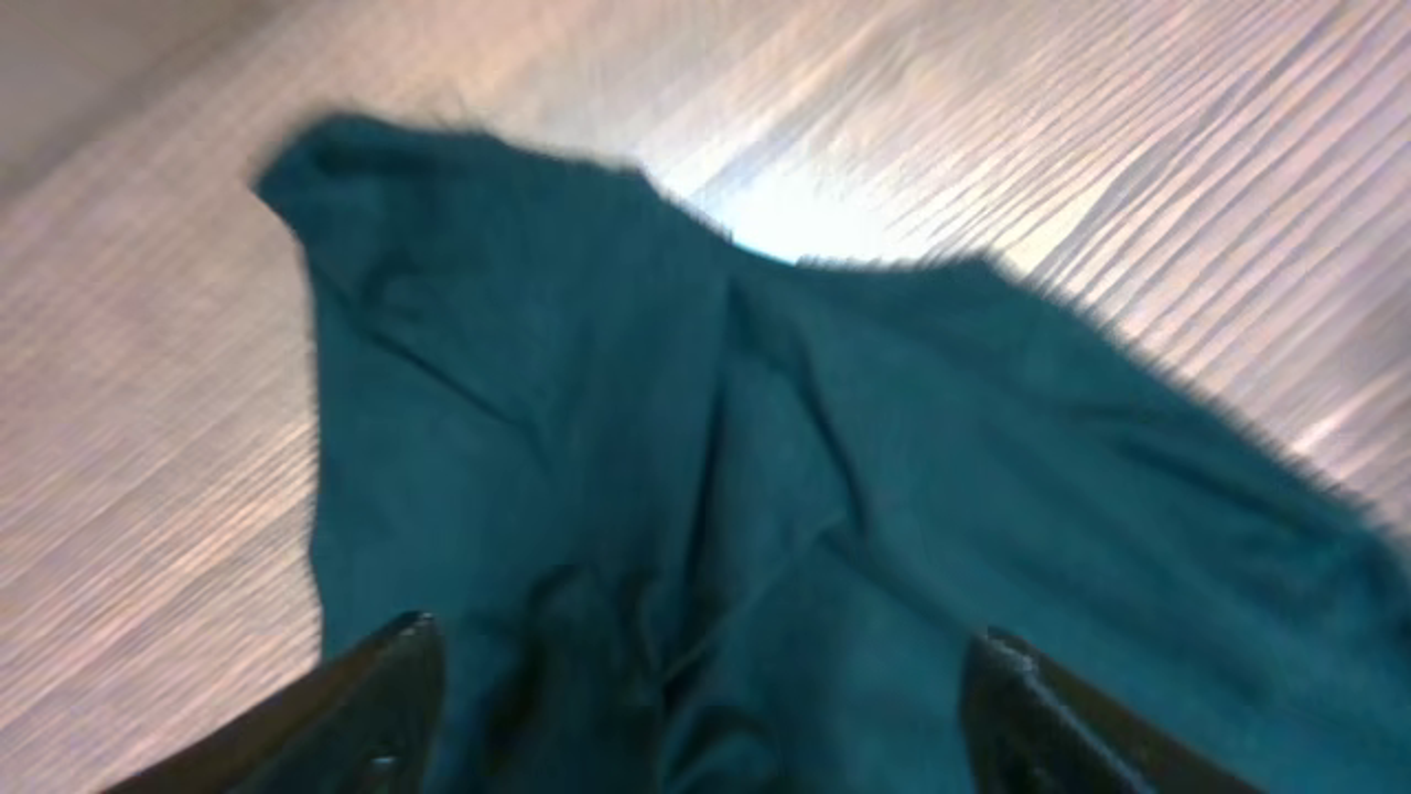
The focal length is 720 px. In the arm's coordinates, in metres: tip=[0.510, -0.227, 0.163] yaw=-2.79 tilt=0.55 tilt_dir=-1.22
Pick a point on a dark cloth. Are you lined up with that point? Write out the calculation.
Dark cloth: at (717, 470)
Spot straight below the gripper: (705, 536)
Offset right in the image ≈ 0.005 m
Offset up in the image ≈ 0.024 m
Image right, in the arm's axes = (cos(yaw), sin(yaw)) = (cos(-2.79), sin(-2.79)) = (-0.939, -0.344)
Image up, in the arm's axes = (-sin(yaw), cos(yaw)) = (0.344, -0.939)
Move = offset right × image right + offset up × image up = 0.005 × (-0.939, -0.344) + 0.024 × (0.344, -0.939) = (0.004, -0.024) m
Target = tip + move = (0.510, -0.227) + (0.004, -0.024) = (0.514, -0.251) m
Distance to move = √(0.004² + (-0.024)²) = 0.024 m
Lined up (within 0.02 m)? 0.024 ≥ 0.02, so no
